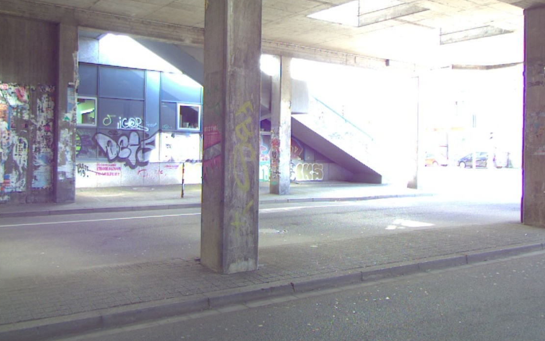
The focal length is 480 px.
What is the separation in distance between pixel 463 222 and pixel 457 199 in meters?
6.24

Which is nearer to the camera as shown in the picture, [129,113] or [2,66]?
[2,66]

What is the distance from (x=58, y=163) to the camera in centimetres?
1174

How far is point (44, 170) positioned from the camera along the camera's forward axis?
11725 mm

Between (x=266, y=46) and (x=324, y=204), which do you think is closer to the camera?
(x=324, y=204)

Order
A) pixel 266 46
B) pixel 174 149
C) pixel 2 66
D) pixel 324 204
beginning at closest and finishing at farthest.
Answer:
pixel 2 66 < pixel 324 204 < pixel 266 46 < pixel 174 149

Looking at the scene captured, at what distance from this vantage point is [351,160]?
21717 millimetres

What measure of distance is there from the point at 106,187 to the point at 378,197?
8.80 m

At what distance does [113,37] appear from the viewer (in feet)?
52.4

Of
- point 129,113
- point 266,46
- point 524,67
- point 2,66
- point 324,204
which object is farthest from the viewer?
point 129,113

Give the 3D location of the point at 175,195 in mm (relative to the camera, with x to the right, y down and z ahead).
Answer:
(-2859, 694, 13851)

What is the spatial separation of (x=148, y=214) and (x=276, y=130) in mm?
6678

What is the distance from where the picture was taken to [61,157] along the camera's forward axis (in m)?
11.8

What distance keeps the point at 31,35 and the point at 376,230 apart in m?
9.32

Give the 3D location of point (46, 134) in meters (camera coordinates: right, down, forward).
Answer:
(-5.77, -0.88, 11.69)

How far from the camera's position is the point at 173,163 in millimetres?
17670

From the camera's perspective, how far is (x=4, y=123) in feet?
36.4

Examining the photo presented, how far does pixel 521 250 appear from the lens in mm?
7526

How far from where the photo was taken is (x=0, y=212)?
9.98 metres

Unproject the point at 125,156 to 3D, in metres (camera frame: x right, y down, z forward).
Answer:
(-5.20, -0.46, 16.48)

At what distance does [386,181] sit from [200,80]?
16.9 m

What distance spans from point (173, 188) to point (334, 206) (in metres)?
5.56

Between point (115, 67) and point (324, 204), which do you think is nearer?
point (324, 204)
